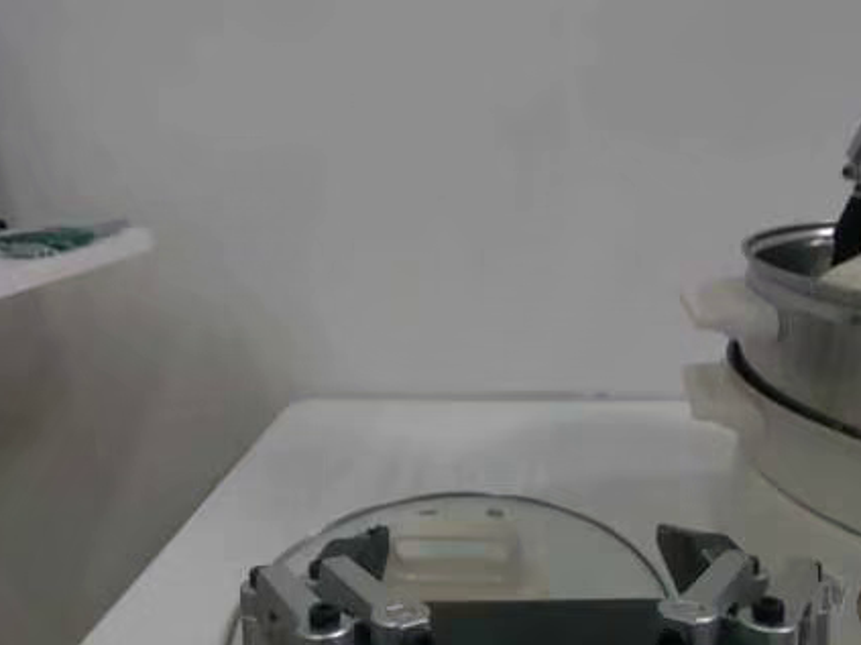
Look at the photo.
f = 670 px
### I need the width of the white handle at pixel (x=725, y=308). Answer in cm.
Somewhere near 4.4 cm.

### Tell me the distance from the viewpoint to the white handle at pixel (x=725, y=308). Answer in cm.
The camera is 38.9 cm from the white handle at pixel (x=725, y=308).

